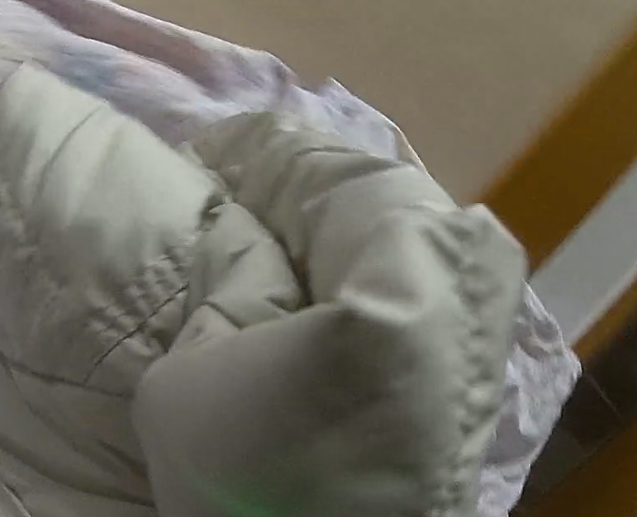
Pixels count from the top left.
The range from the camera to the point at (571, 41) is 23.8 in.
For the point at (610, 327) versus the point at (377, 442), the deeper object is the point at (610, 327).
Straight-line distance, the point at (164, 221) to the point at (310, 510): 2.6 in.
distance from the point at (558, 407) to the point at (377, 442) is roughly 32.1 in
